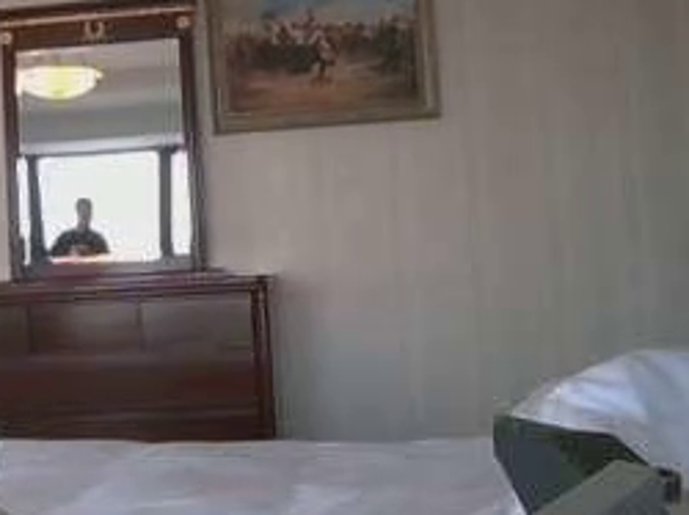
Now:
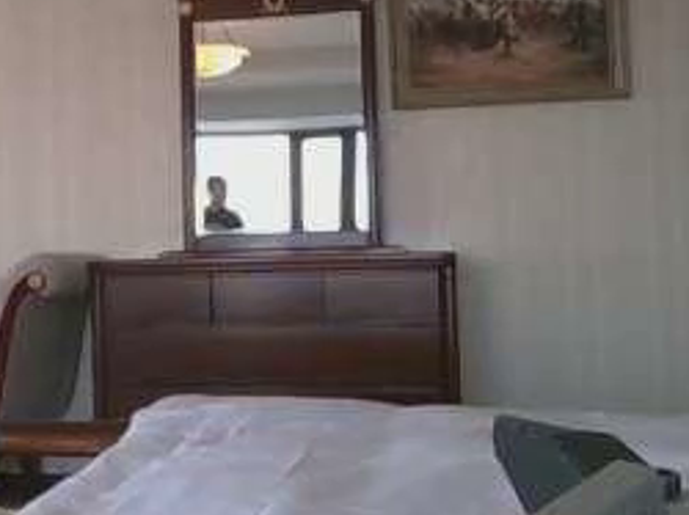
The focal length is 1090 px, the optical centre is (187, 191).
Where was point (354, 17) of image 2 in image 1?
[173, 44]
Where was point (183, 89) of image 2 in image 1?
[6, 119]
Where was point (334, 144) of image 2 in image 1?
[150, 169]
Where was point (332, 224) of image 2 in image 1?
[151, 249]
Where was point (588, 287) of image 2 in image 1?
[405, 303]
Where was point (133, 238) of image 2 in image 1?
out of view
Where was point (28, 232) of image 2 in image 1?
out of view
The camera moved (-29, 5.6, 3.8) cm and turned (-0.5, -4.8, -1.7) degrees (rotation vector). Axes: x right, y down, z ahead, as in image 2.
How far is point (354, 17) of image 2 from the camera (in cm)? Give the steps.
Match in image 1: (173, 44)
Lens distortion: small
Without the rotation = (173, 44) rotated by (0.5, 4.8, 1.7) degrees = (269, 35)
Parallax in x = 269 - 354 = -85 px
Pixels from centre = 269 - 187 = 82 px
Depth = (focal length * move right - pixels from centre * move ahead) / parallax = (1090 * (-29) - 82 * 3.8) / (-85) = (-31610 - 311.6) / (-85) = -31921.6 / (-85) = 375.5 cm
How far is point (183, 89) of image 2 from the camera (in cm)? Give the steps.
Match in image 1: (6, 119)
Lens distortion: small
Without the rotation = (6, 119) rotated by (0.5, 4.8, 1.7) degrees = (101, 106)
Parallax in x = 101 - 183 = -82 px
Pixels from centre = 101 - 187 = -86 px
Depth = (focal length * move right - pixels from centre * move ahead) / parallax = (1090 * (-29) - (-86) * 3.8) / (-82) = (-31610 - (-326.8)) / (-82) = -31283.2 / (-82) = 381.5 cm
